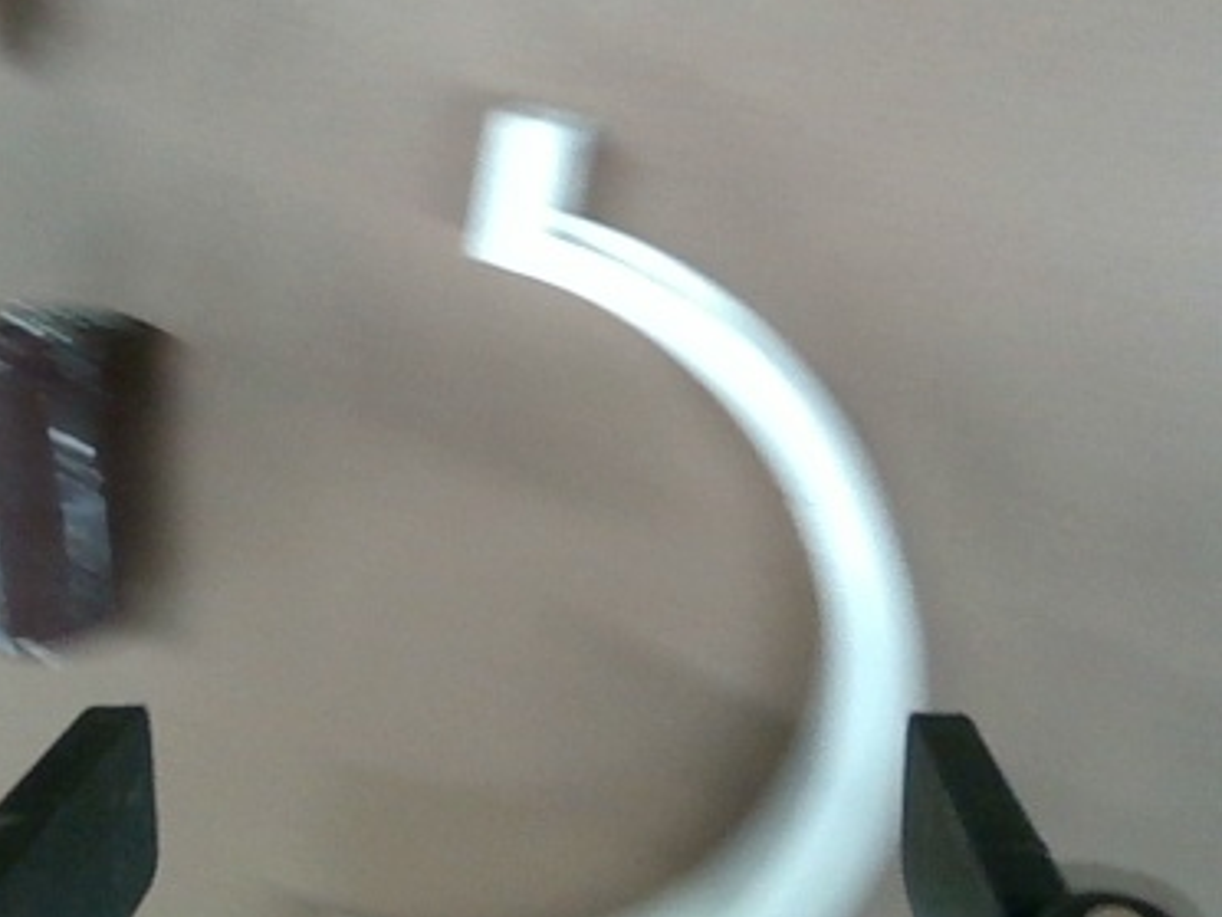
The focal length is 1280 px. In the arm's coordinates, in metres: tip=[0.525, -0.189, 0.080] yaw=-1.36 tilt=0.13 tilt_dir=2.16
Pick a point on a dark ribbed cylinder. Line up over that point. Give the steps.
Dark ribbed cylinder: pixel (47, 478)
Going straight down, the gripper lands at: (611, 555)
Gap right in the picture ≈ -0.106 m
Gap up in the picture ≈ 0.020 m
Picture right, in the arm's axes = (cos(yaw), sin(yaw)) = (cos(-1.36), sin(-1.36)) = (0.209, -0.978)
Picture up, in the arm's axes = (-sin(yaw), cos(yaw)) = (0.978, 0.209)
Move = gap right × picture right + gap up × picture up = -0.106 × (0.209, -0.978) + 0.020 × (0.978, 0.209) = (-0.003, 0.108) m
New position = tip + move = (0.525, -0.189) + (-0.003, 0.108) = (0.522, -0.081) m
Distance to move = √((-0.003)² + 0.108²) = 0.108 m
Already lined up (within 0.02 m)? 0.108 ≥ 0.02, so no
